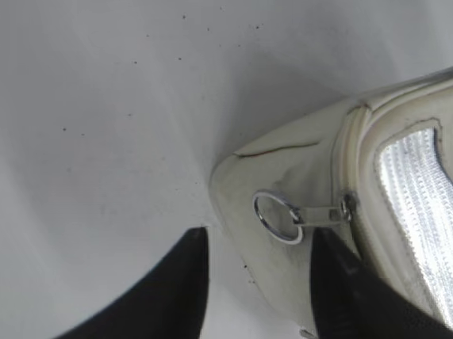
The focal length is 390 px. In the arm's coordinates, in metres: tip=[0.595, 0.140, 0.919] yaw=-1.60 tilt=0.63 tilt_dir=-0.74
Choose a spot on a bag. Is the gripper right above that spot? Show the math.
Bag: pixel (397, 167)
Spot straight below the gripper: (157, 224)
Error right in the image: about 0.070 m
Error up in the image: about 0.033 m
Image right, in the arm's axes = (cos(yaw), sin(yaw)) = (cos(-1.60), sin(-1.60)) = (-0.029, -1.000)
Image up, in the arm's axes = (-sin(yaw), cos(yaw)) = (1.000, -0.029)
Move = error right * image right + error up * image up = 0.070 * (-0.029, -1.000) + 0.033 * (1.000, -0.029) = (0.031, -0.071) m
Goal = tip + move = (0.595, 0.140) + (0.031, -0.071) = (0.626, 0.069) m
Distance to move = sqrt(0.031^2 + (-0.071)^2) = 0.077 m
Lined up (within 0.02 m)? 0.077 >= 0.02, so no
